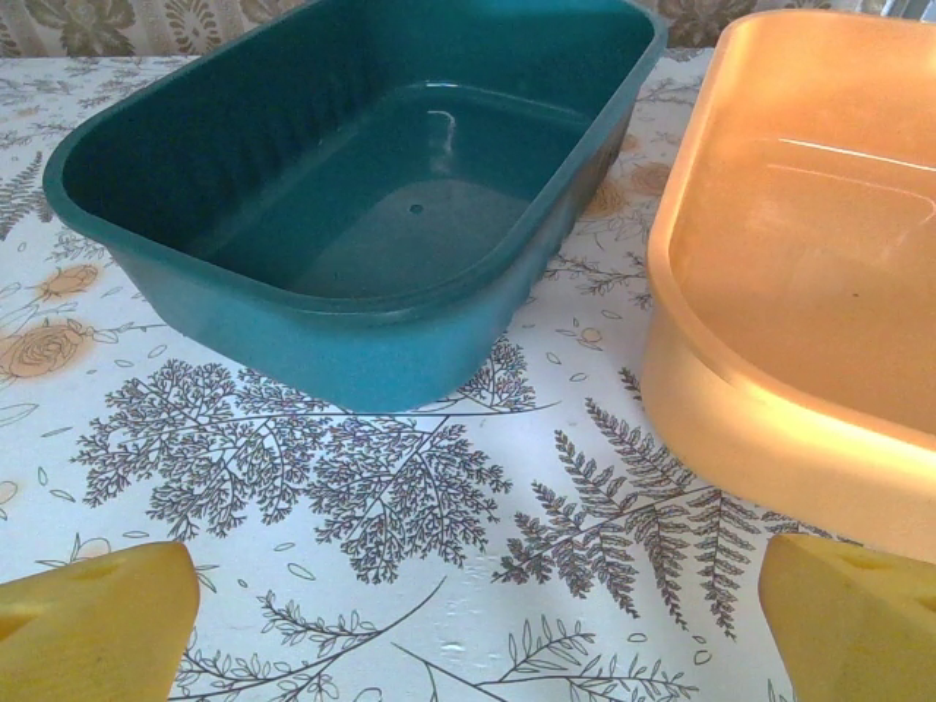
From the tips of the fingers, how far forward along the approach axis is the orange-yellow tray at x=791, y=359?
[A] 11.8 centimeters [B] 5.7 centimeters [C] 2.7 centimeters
[A]
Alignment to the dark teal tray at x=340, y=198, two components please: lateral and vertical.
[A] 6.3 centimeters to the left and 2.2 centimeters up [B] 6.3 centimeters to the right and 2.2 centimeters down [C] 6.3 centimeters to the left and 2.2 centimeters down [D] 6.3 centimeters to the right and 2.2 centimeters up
[A]
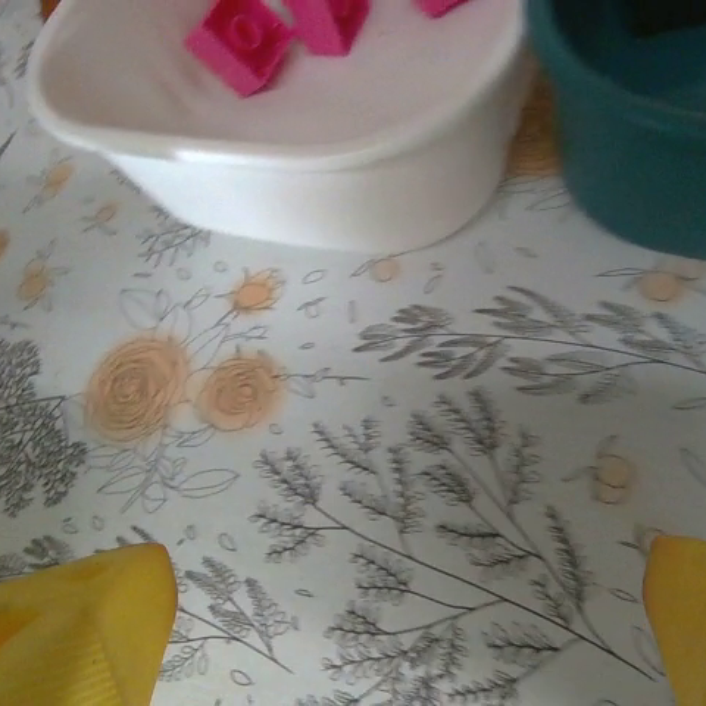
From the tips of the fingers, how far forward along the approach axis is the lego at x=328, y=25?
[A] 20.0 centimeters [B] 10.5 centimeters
[A]
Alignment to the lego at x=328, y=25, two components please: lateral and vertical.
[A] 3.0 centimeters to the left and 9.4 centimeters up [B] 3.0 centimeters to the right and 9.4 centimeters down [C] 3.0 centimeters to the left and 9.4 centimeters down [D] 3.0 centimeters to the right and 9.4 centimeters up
[A]
